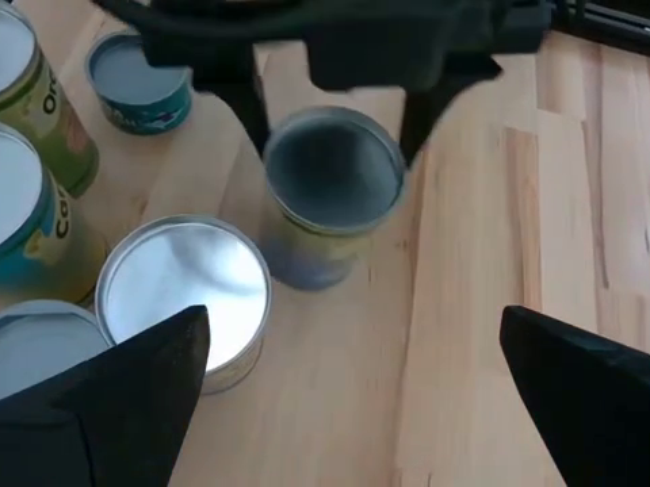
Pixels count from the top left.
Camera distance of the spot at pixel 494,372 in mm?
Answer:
From the lens, the spot at pixel 494,372 is about 282 mm away.
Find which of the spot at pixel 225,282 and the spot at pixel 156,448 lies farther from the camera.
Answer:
Of the spot at pixel 225,282 and the spot at pixel 156,448, the more distant from the viewpoint is the spot at pixel 225,282.
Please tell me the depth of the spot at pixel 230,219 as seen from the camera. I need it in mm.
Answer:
The z-distance from the camera to the spot at pixel 230,219 is 294 mm.
